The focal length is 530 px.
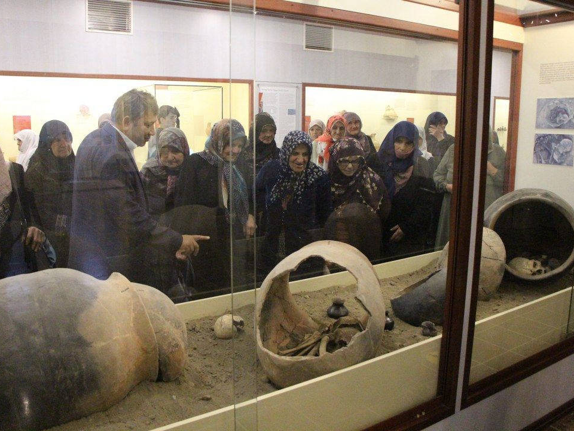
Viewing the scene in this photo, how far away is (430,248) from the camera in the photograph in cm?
287

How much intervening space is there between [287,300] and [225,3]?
1486mm

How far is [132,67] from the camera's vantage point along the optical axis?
63.0 inches

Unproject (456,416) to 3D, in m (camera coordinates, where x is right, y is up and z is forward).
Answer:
(0.90, -1.07, 2.83)

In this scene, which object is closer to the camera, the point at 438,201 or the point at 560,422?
the point at 438,201

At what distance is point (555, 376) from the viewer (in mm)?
3439

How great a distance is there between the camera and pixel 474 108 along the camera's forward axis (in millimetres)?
2576

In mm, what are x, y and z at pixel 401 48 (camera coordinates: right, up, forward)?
(553, 804, 2576)

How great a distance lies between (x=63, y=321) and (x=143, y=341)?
314 mm

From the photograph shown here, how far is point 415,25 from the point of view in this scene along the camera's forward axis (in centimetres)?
260

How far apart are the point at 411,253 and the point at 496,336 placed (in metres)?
0.73

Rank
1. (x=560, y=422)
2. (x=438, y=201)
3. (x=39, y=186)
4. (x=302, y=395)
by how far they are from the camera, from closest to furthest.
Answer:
(x=39, y=186), (x=302, y=395), (x=438, y=201), (x=560, y=422)

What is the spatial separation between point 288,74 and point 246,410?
4.36 feet

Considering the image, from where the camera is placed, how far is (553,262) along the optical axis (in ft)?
12.2

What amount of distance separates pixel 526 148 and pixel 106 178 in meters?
2.62

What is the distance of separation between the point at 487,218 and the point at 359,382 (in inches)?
48.9

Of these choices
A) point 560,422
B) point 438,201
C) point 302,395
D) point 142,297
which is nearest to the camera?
point 142,297

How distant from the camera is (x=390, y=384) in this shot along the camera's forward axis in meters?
2.58

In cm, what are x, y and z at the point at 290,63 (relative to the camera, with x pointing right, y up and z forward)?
(2, 61, 215)

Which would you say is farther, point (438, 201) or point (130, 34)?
point (438, 201)

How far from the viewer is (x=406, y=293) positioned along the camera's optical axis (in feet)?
9.70

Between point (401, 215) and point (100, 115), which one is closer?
point (100, 115)

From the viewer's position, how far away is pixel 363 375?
2449 millimetres
